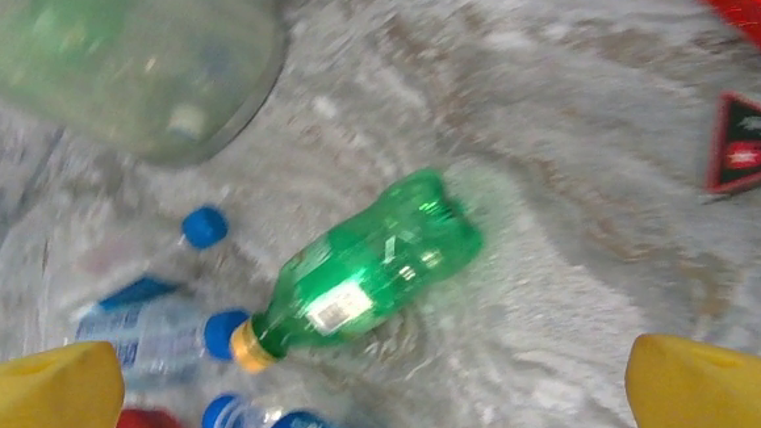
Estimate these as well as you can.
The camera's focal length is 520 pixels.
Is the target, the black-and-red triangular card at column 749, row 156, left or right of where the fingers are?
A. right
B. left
A
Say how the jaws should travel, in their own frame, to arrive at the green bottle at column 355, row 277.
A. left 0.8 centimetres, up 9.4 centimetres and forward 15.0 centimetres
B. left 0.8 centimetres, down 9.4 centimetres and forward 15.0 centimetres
B
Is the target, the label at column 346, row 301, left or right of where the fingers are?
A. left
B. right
A
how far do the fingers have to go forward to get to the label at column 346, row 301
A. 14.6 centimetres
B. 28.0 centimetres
A
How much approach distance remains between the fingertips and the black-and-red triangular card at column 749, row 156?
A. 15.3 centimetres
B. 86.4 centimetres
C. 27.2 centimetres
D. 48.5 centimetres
A
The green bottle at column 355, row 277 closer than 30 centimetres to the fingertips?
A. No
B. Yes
B
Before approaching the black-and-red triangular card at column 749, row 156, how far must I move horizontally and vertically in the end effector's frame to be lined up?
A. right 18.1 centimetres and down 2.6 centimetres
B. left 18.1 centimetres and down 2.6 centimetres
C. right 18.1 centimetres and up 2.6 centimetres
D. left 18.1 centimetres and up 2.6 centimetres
A
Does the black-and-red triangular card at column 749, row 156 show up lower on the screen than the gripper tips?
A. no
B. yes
A
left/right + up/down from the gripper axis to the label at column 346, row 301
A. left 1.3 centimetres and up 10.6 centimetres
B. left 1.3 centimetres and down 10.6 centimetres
B
